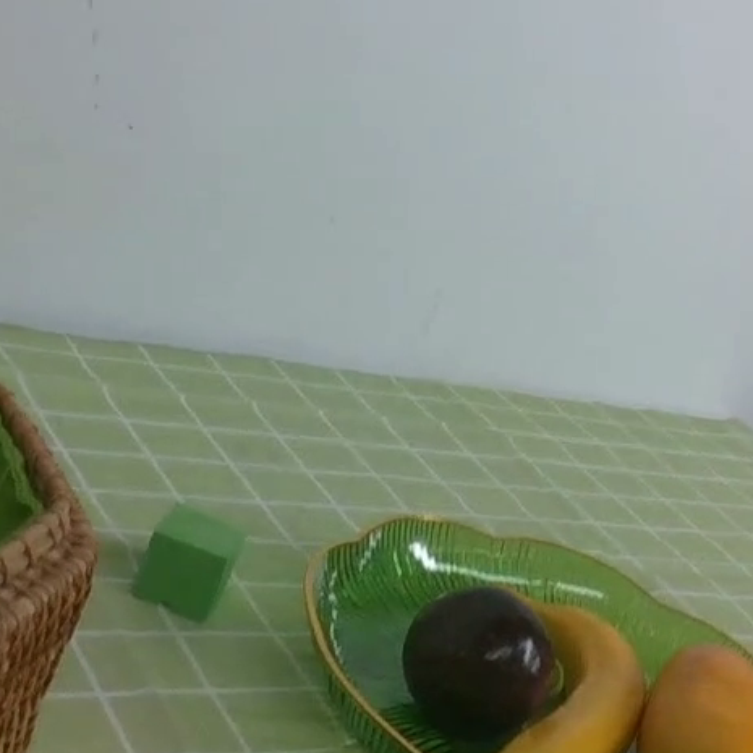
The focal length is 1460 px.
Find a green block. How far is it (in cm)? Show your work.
Pixel: (183, 572)
Opposite edges: (167, 608), (209, 515)
Size in pixels = sqrt((209 - 167)**2 + (608 - 515)**2) = 102 px
Real size ~ 4.2 cm
Depth = focal length * real size / size in pixels = 1460 * 4.2 / 102 = 60.1 cm
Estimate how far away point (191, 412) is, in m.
0.81
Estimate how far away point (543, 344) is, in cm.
105.0
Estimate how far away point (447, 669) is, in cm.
58.5
